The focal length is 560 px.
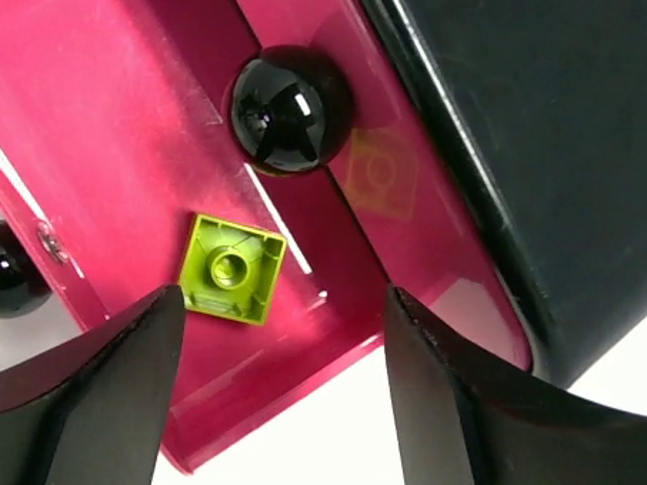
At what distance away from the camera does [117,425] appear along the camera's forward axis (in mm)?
98

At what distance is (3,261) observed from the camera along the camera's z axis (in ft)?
0.528

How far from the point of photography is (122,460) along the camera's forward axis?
0.330 feet

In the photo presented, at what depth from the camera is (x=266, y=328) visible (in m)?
0.211

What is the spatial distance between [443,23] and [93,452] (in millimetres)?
99

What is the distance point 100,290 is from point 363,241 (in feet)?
0.311

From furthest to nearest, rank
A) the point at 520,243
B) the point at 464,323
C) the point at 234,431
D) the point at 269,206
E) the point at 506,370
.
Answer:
the point at 269,206 > the point at 234,431 > the point at 464,323 > the point at 520,243 > the point at 506,370

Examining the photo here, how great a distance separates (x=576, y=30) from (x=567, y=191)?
35 millimetres

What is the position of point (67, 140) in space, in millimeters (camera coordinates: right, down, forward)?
(-87, -35, 186)

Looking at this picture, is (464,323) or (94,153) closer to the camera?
(464,323)

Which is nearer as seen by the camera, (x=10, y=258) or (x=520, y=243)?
(x=520, y=243)

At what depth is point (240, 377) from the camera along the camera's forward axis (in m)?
0.206

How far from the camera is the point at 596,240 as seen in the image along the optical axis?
12.5cm

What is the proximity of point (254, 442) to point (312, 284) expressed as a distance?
0.382ft

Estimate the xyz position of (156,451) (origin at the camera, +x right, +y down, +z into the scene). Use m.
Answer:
(-0.038, 0.047, 0.124)

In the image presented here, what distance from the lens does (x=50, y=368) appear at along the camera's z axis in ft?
0.286

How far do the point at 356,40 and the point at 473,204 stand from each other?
0.135ft

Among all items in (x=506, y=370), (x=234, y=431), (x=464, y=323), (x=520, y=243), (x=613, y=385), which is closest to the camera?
(x=506, y=370)

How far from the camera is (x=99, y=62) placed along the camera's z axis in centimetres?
18.8

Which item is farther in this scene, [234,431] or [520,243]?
[234,431]

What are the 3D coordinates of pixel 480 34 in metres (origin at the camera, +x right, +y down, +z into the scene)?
(0.031, -0.042, 0.112)

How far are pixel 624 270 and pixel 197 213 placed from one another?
13.7 centimetres

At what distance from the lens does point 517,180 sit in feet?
0.383
